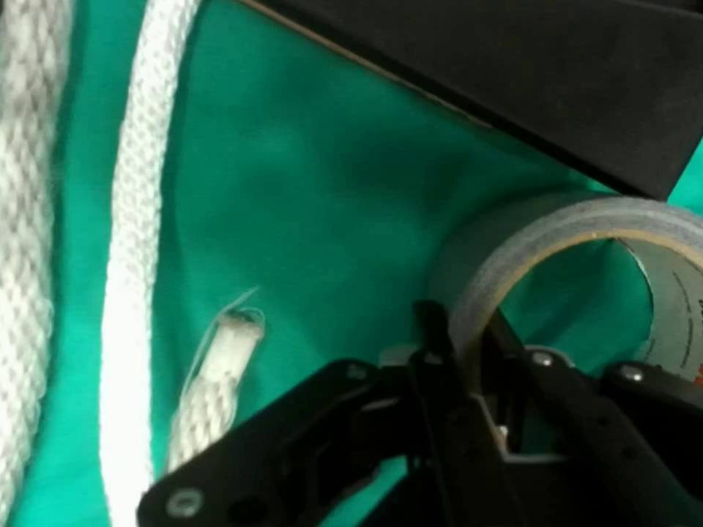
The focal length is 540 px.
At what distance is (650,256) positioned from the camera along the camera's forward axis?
0.179m

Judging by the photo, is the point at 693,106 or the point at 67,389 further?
the point at 67,389

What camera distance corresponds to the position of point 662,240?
0.141 metres

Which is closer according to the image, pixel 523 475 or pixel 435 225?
pixel 523 475

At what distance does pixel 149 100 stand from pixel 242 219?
4.5 centimetres

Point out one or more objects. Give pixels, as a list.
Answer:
- thicker rope (20, 257)
- white rope (129, 257)

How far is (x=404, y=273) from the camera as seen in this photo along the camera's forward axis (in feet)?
0.614

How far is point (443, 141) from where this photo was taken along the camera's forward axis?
17.5 centimetres

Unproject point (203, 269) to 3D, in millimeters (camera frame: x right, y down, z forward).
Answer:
(-50, 2, 181)

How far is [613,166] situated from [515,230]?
0.033 metres

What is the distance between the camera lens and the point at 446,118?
173mm

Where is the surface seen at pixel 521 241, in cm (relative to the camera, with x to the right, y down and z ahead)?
(4.5, -0.6, 14.2)

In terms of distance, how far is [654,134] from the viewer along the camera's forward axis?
0.146m

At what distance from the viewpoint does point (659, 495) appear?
0.076 meters

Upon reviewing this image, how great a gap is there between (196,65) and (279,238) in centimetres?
5.9

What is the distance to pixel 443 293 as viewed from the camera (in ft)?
0.534

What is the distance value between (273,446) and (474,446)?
0.116 ft

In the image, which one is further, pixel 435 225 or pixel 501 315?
pixel 435 225
